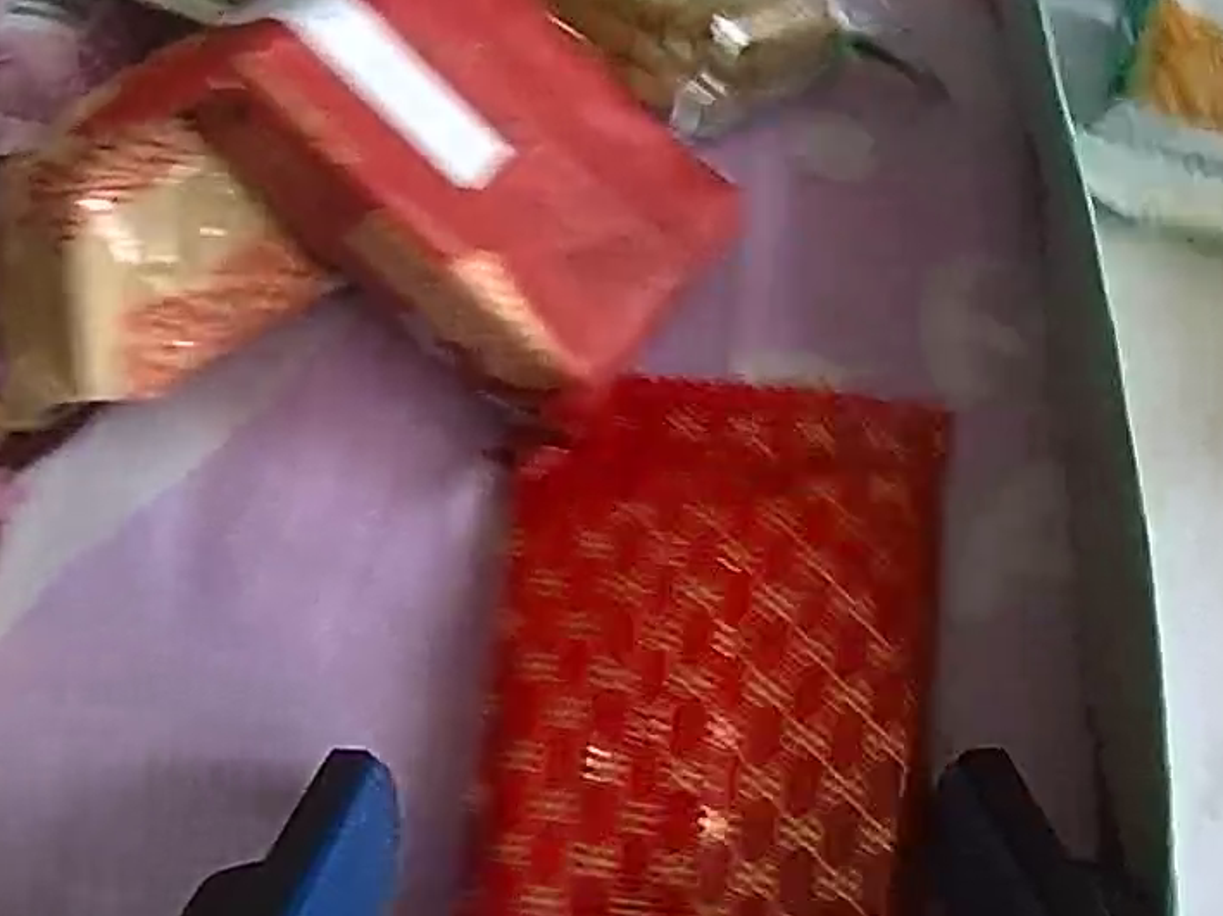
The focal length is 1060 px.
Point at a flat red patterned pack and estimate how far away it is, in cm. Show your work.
Pixel: (713, 654)
Opposite edges: (465, 835), (912, 848)
Size in pixels = √((912 − 465)² + (848 − 835)²) = 447 px
Real size ≈ 5.2 cm
Distance = focal length × real size ÷ size in pixels = 1060 × 5.2 ÷ 447 = 12.3 cm
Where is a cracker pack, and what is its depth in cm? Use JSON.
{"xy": [713, 16], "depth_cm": 14.9}
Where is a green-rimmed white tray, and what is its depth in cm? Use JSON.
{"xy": [1092, 378], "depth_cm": 13.4}
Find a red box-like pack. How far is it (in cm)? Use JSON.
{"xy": [489, 171], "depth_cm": 12.6}
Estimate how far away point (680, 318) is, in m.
0.156
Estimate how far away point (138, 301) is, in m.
0.125
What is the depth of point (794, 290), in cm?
15.7
